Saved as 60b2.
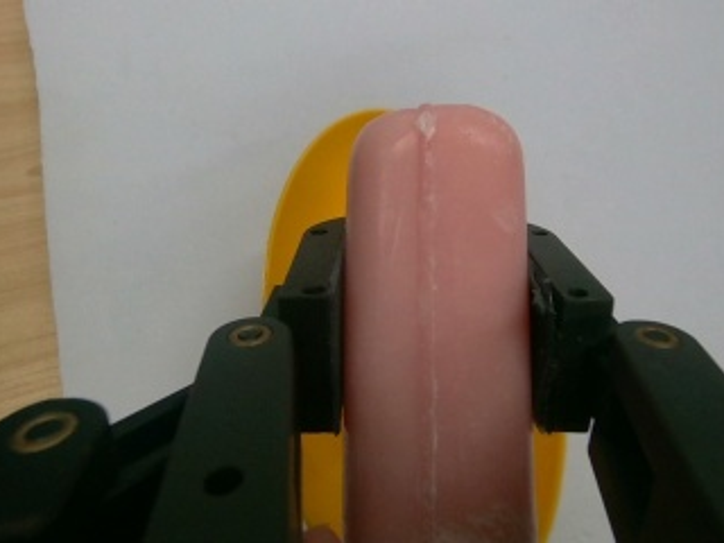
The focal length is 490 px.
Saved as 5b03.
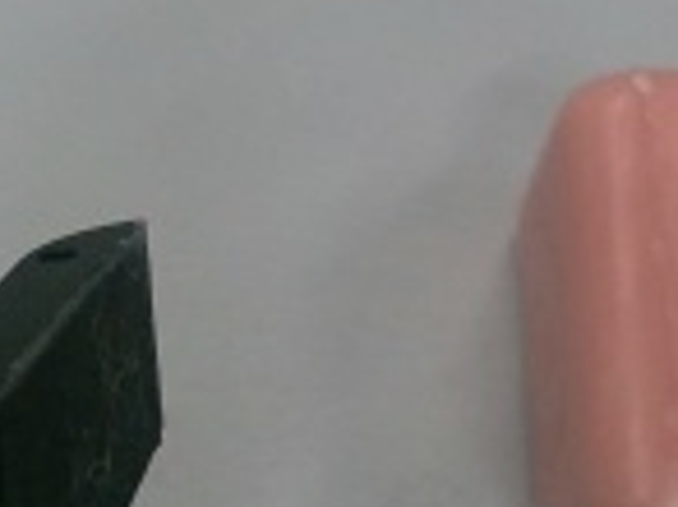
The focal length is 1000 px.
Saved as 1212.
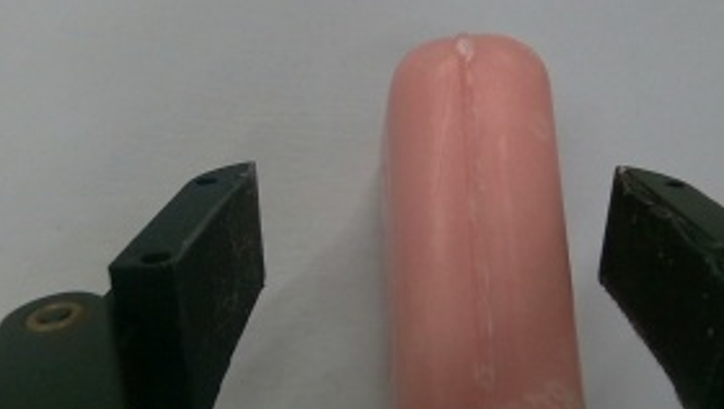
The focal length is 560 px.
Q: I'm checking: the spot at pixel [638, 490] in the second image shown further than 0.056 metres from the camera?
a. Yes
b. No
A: a
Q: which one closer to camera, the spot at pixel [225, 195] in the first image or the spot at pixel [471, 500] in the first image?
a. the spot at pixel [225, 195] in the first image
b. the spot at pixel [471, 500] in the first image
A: b
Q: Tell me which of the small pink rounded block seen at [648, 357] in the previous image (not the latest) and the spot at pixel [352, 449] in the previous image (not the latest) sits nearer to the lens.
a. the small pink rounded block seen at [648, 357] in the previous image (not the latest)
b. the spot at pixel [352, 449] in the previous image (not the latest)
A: a
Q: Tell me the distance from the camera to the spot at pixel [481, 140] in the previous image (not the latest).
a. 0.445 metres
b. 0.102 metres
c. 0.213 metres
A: c
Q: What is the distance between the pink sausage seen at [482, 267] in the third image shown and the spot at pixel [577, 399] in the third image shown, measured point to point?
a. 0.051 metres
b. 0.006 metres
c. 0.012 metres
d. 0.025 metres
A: d
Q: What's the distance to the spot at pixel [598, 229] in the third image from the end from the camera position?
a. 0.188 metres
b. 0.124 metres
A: a
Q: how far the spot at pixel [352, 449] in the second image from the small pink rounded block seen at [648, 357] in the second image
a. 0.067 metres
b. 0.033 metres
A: a
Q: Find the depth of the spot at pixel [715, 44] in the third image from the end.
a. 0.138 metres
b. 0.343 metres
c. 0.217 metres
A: c
